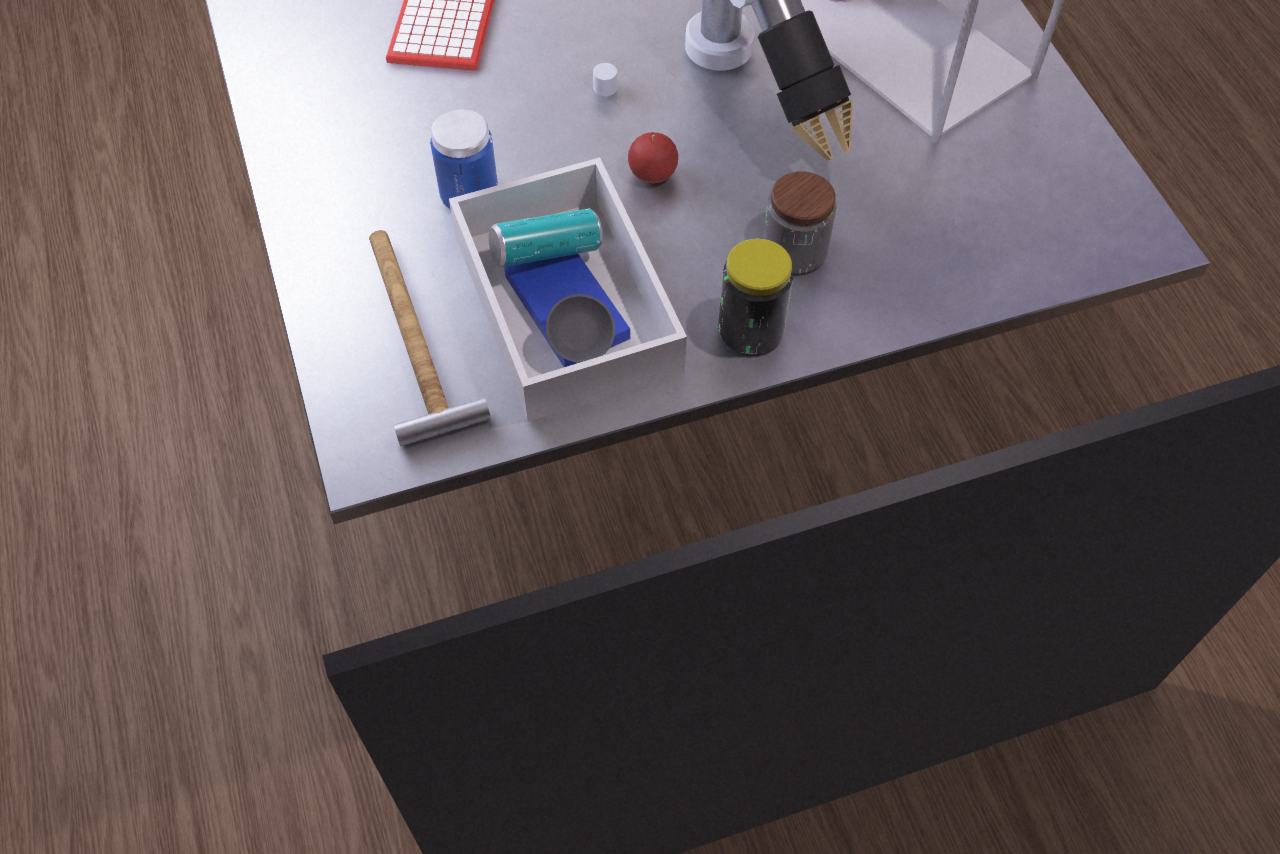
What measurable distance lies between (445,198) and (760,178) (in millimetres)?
419

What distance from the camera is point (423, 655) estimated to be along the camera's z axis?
1110mm

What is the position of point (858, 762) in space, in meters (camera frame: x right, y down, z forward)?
(0.316, 0.486, 1.906)

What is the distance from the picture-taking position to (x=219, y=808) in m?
2.042

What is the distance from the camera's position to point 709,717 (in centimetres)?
150.4

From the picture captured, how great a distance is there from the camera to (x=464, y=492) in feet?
7.672

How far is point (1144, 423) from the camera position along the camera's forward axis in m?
1.216

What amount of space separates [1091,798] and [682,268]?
3.562ft

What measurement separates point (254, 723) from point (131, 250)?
1.050m

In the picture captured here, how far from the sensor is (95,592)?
7.326 ft

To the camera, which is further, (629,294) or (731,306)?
(629,294)

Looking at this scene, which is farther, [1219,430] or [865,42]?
[865,42]

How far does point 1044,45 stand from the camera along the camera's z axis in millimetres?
1811

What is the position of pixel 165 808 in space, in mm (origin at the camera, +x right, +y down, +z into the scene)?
(-736, 592, 2041)

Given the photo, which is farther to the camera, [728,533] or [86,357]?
[86,357]

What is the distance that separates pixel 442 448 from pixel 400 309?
0.642 ft

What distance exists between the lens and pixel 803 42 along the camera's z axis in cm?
159.6
